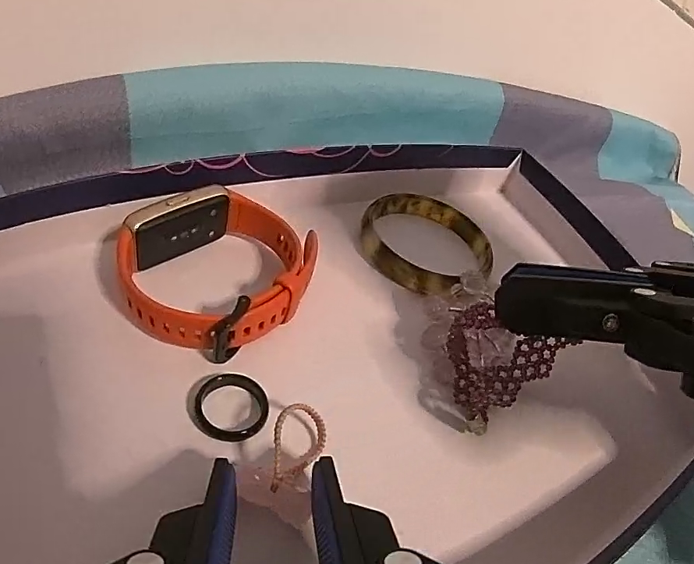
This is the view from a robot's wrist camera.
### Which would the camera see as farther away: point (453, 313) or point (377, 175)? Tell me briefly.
Point (377, 175) is farther.

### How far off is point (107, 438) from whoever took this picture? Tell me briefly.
I'd say 0.120 m.

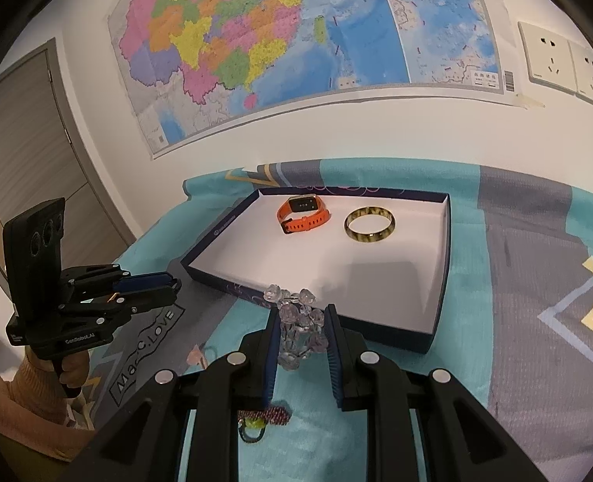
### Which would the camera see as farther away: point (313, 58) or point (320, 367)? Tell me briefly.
Point (313, 58) is farther.

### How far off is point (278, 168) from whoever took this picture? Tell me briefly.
I'd say 0.433 m.

